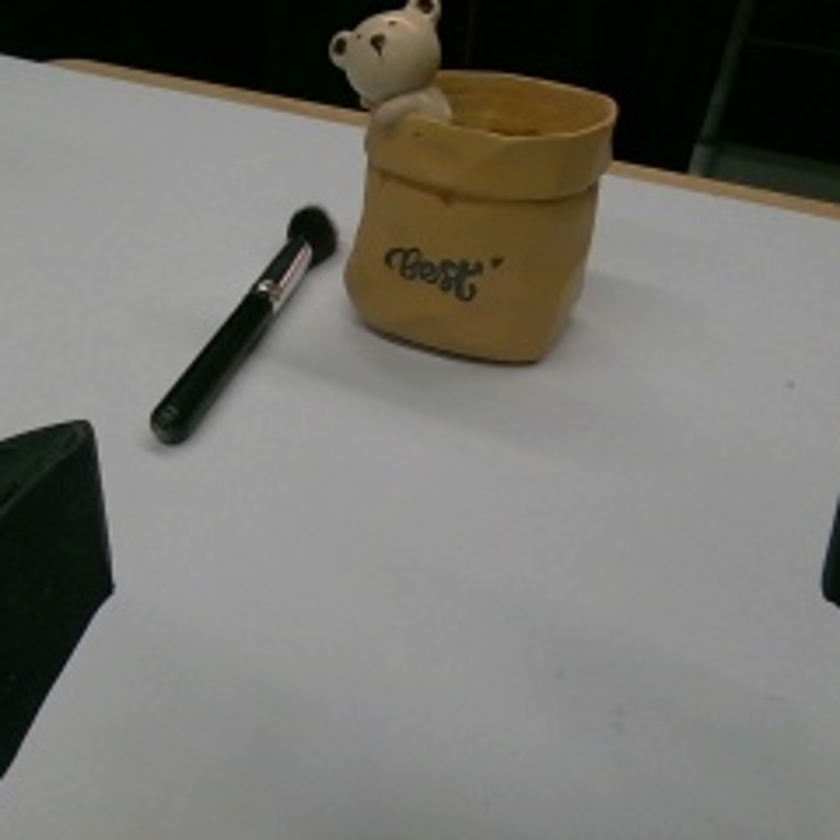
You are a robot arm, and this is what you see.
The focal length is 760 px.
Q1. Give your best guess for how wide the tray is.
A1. I'd need a view that shows the tray, and this one doesn't.

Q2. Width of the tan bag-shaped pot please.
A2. Roughly 7.2 cm.

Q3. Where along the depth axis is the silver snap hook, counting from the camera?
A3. The camera can't see the silver snap hook from here.

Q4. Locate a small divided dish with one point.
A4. I can't answer that: there isn't a small divided dish in the photo.

